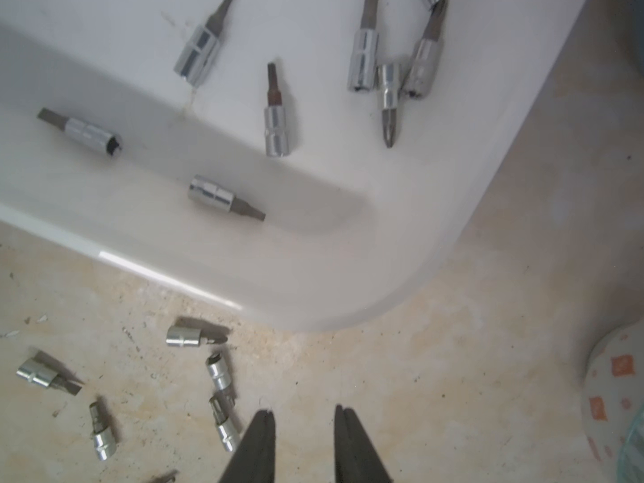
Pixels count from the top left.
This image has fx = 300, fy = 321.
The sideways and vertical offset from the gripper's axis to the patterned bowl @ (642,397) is 14.0cm right and 2.3cm down.
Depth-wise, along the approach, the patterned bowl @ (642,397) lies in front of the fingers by 2.3cm.
